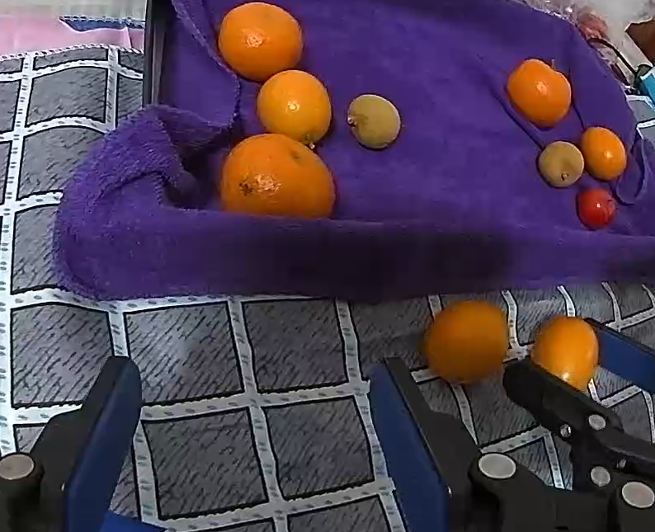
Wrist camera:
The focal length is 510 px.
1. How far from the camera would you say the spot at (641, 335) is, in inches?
10 inches.
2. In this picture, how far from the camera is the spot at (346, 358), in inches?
7 inches.
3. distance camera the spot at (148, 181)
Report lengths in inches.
6 inches.
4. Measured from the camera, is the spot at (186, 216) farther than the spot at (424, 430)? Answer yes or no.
Yes.
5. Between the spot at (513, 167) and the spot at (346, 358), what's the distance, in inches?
6 inches.
